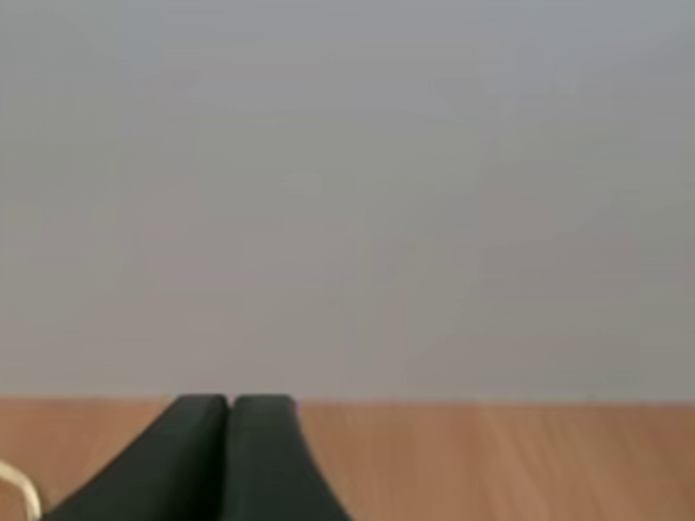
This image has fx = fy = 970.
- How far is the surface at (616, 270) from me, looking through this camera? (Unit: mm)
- 503 millimeters
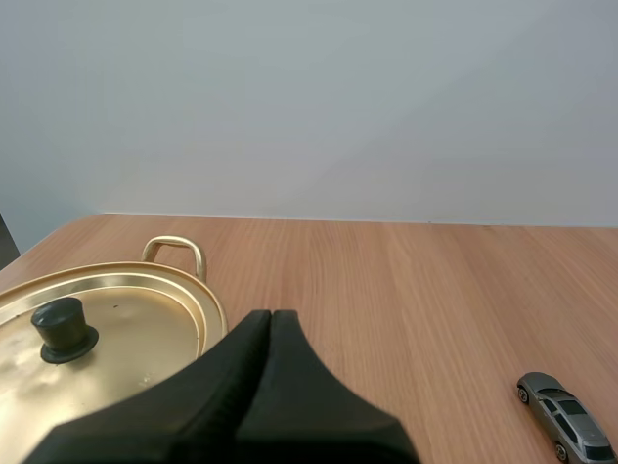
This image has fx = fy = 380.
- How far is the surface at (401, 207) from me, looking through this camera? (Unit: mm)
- 493 millimeters
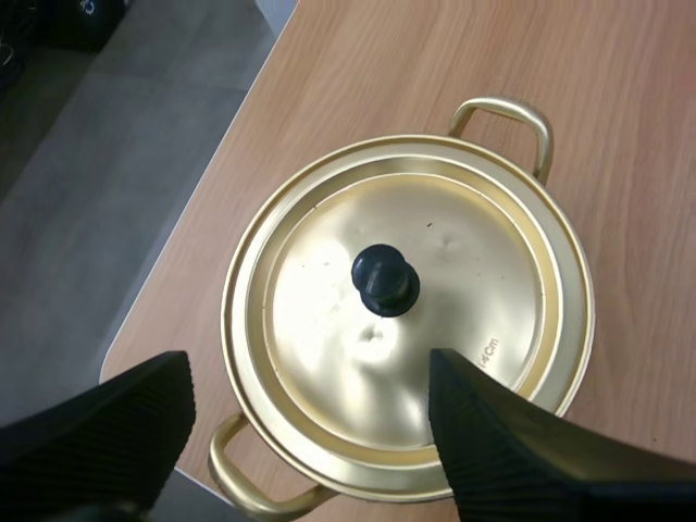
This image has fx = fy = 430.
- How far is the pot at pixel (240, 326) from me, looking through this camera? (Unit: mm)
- 208 millimeters
